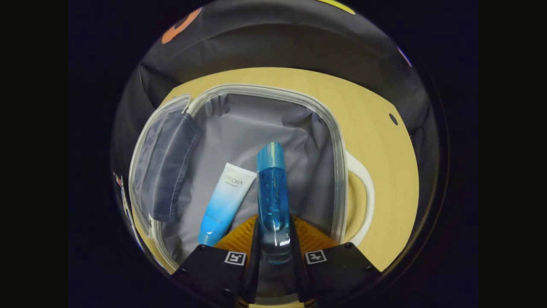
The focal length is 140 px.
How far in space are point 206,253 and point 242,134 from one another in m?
0.21

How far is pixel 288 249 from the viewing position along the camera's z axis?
0.378 ft

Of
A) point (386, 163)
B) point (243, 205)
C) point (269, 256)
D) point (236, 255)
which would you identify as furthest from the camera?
point (386, 163)

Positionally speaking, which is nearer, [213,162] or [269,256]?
[269,256]

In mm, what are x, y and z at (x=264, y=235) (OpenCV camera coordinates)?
(-6, 77, 125)

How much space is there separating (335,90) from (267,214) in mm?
459

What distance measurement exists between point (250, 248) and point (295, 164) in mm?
151

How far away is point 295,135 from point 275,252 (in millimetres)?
199

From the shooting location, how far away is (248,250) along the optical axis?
8.6cm

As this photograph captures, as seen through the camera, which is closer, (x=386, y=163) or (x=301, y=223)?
(x=301, y=223)

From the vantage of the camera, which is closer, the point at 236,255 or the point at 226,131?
the point at 236,255

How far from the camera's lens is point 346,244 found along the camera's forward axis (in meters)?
0.07

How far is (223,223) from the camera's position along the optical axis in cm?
16.1

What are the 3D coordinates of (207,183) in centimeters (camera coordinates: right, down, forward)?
(-9.9, 3.0, 20.7)

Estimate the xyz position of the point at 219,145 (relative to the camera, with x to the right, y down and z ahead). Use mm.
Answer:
(-88, -43, 233)

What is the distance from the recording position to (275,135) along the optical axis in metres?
0.24

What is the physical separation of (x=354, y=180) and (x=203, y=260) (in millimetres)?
266

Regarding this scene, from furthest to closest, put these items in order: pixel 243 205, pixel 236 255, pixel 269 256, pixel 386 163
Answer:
pixel 386 163
pixel 243 205
pixel 269 256
pixel 236 255

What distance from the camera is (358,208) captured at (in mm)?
209

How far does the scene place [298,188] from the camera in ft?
0.64

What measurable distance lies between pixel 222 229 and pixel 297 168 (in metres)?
0.14

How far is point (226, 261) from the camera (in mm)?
65

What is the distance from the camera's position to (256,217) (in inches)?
5.85
